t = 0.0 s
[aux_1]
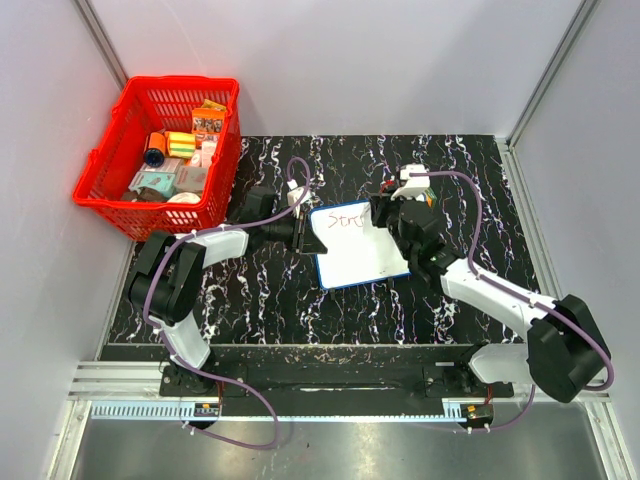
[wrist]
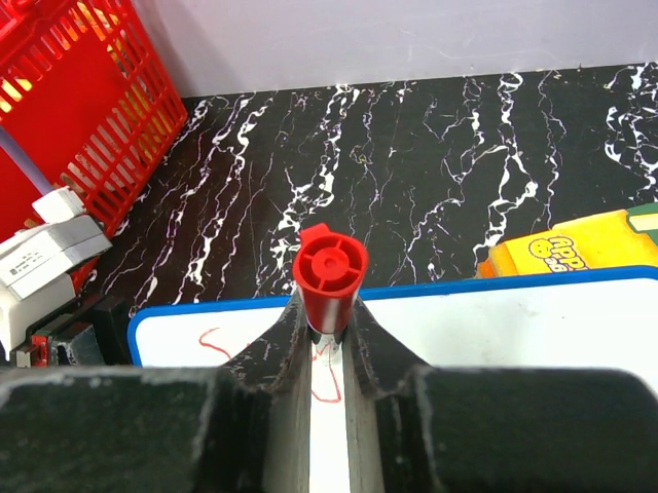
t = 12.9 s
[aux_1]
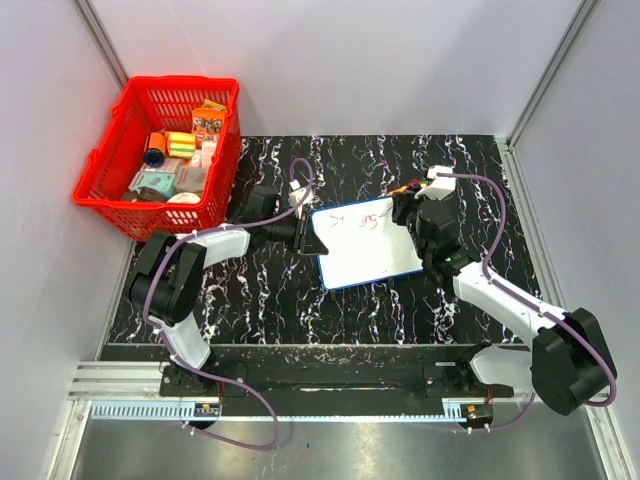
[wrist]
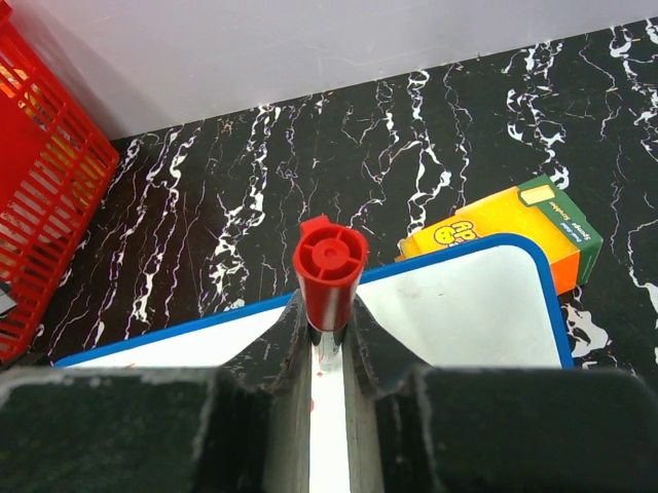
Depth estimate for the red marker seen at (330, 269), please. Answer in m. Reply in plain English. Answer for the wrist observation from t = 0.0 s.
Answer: The red marker seen at (330, 269) sits about 0.078 m away.
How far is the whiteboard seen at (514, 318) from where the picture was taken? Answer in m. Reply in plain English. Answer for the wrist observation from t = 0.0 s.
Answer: Maybe 0.196 m.
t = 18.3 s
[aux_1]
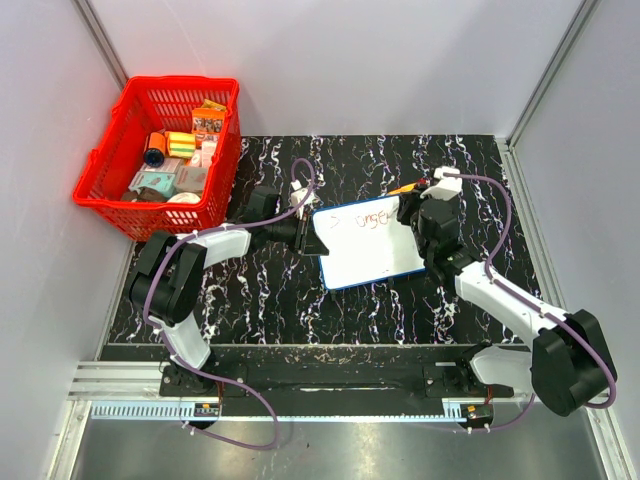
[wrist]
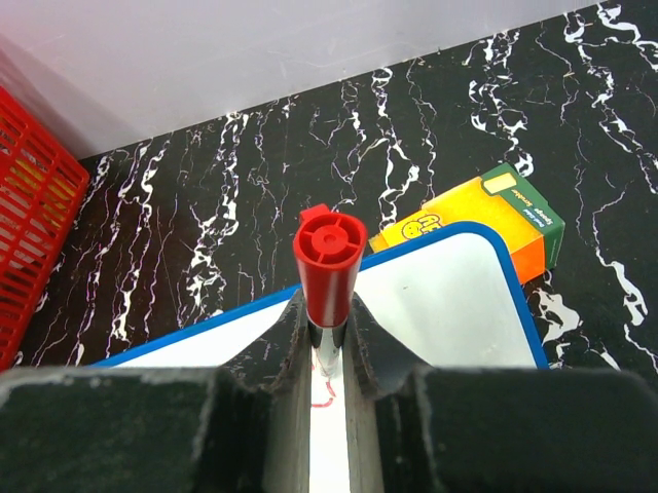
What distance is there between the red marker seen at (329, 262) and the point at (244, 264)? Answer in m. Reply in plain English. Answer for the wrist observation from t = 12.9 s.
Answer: Roughly 0.391 m in a straight line.
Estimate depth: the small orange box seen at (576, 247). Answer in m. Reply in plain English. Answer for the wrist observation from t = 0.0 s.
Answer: About 0.289 m from the camera.
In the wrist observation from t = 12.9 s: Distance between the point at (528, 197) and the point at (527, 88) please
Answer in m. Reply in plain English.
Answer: It comes to 0.211 m.
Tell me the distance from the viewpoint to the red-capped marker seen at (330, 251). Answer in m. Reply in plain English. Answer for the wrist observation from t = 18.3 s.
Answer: Somewhere near 0.069 m.
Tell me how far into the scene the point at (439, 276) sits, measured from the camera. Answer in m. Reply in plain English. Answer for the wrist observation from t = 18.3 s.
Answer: It's about 0.200 m away.
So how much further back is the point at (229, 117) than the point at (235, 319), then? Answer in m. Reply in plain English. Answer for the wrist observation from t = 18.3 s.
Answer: About 0.363 m further away.
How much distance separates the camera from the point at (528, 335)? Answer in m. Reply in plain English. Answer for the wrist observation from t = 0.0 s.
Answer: About 0.195 m.
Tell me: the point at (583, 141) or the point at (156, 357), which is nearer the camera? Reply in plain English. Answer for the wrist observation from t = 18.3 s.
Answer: The point at (156, 357), by the look of it.
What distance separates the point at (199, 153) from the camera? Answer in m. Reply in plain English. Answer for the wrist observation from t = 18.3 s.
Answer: About 0.563 m.
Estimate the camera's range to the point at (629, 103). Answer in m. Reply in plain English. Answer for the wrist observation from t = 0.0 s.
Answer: I'd say 0.425 m.
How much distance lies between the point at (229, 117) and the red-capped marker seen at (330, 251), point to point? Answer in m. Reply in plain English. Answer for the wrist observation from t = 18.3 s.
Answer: My estimate is 0.565 m.
